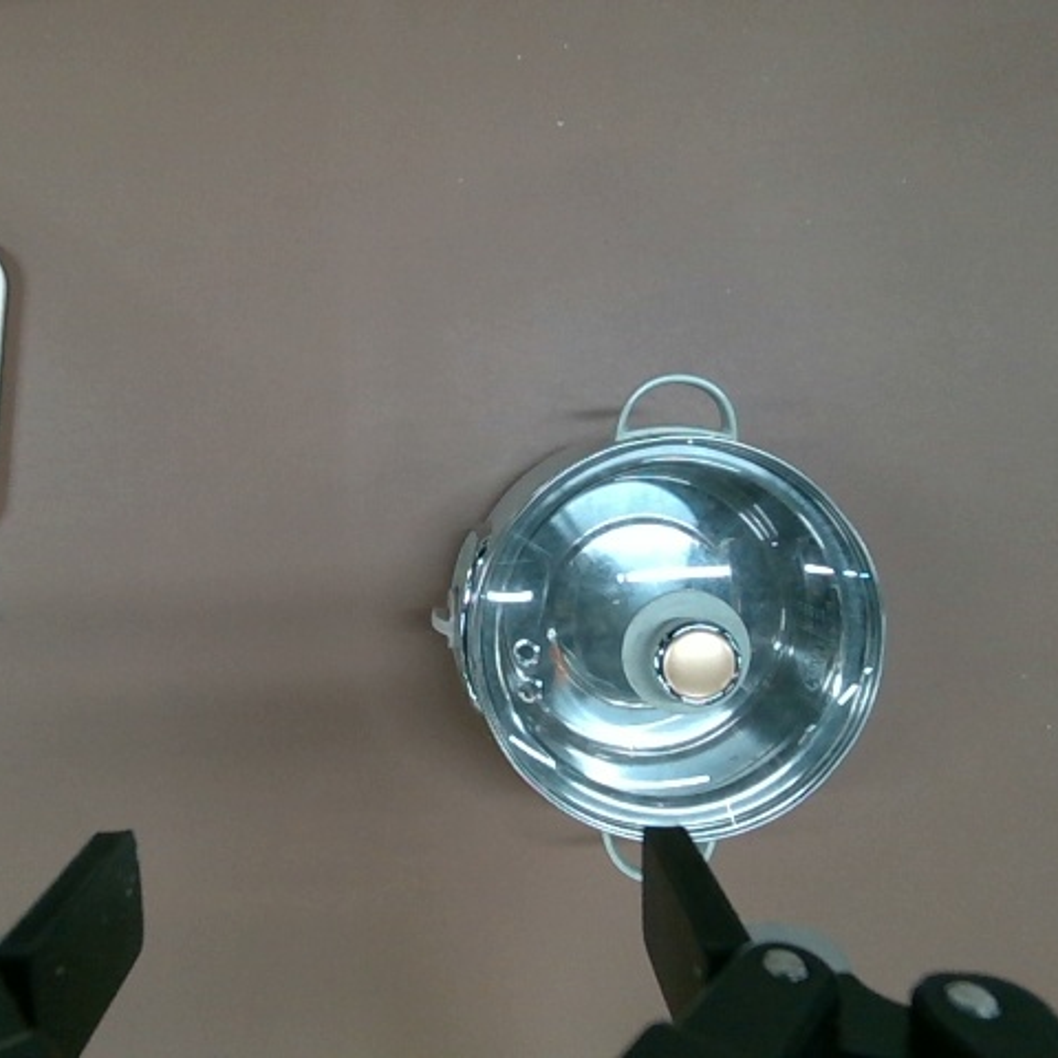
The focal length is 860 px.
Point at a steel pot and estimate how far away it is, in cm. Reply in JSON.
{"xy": [660, 622], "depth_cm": 46.1}
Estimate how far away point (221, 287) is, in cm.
61.9
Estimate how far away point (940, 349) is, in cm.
60.9
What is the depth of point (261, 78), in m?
0.608
